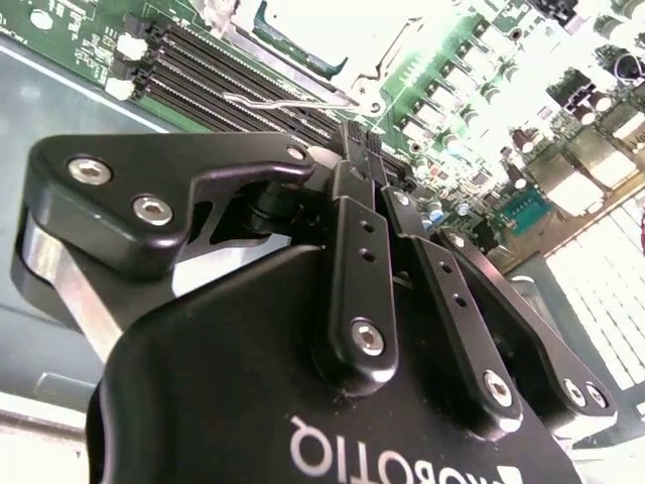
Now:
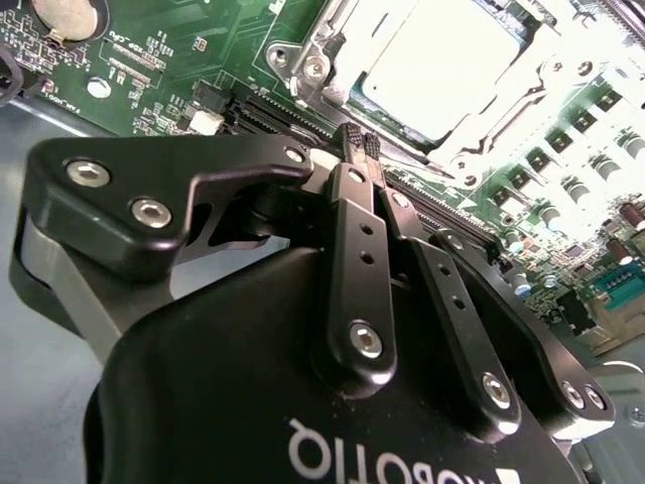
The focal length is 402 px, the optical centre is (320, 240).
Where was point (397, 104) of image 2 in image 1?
[296, 31]
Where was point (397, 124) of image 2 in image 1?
[303, 53]
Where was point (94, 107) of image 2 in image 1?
[39, 38]
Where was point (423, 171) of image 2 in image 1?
[332, 99]
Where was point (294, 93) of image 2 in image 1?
[208, 23]
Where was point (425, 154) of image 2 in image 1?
[329, 81]
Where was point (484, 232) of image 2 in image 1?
[396, 159]
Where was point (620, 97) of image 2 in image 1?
[489, 25]
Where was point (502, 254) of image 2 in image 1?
[413, 180]
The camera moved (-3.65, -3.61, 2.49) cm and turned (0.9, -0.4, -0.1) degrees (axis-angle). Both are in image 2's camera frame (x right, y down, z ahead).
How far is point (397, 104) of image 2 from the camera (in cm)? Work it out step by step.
Match in image 1: (296, 31)
Lens distortion: small
With the camera's turn undone = (296, 31) rotated by (-0.9, 0.4, 0.1) degrees = (299, 39)
Disparity in x = 299 - 397 = -98 px
Pixels from centre = 299 - 320 = -21 px
Depth = (focal length × move right - pixels from centre × move ahead) / disparity = (402 × (-3.65) - (-21) × 2.49) / (-98) = (-1467.3 - (-52.29)) / (-98) = -1415.01 / (-98) = 14.4 cm
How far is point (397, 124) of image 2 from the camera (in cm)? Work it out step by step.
Match in image 1: (303, 53)
Lens distortion: small
With the camera's turn undone = (303, 53) rotated by (-0.9, 0.4, 0.1) degrees = (306, 61)
Disparity in x = 306 - 397 = -91 px
Pixels from centre = 306 - 320 = -14 px
Depth = (focal length × move right - pixels from centre × move ahead) / disparity = (402 × (-3.65) - (-14) × 2.49) / (-91) = (-1467.3 - (-34.86)) / (-91) = -1432.44 / (-91) = 15.7 cm
